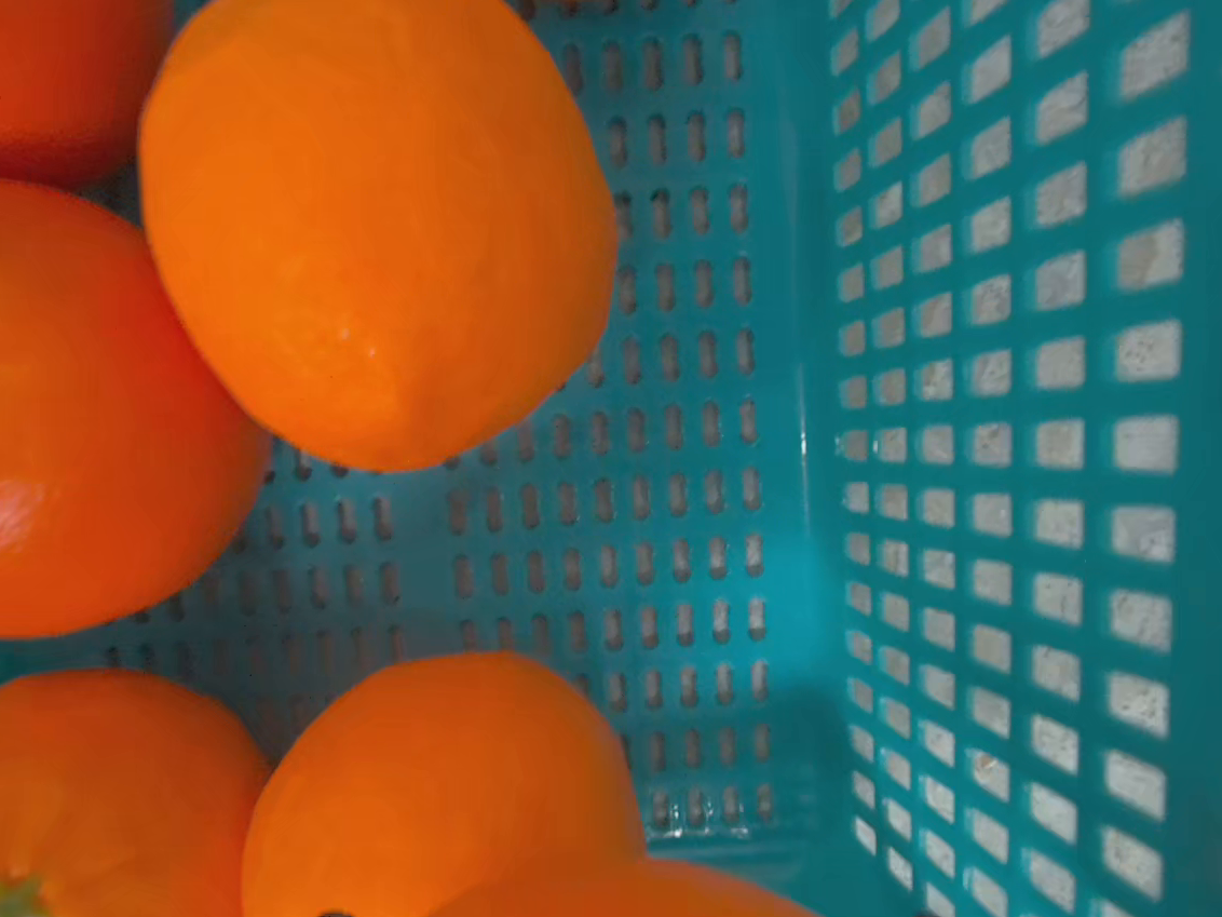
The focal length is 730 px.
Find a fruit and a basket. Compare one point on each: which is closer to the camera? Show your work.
Fruit: at (376, 198), depth ≈ 10.4 cm
Basket: at (951, 516), depth ≈ 13.7 cm
Comparison: 10.4 < 13.7
Closer to the camera: fruit
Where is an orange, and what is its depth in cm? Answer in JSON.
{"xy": [455, 778], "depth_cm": 13.1}
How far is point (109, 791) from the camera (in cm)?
13.9
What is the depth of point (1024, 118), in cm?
10.8
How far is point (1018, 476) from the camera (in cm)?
11.8
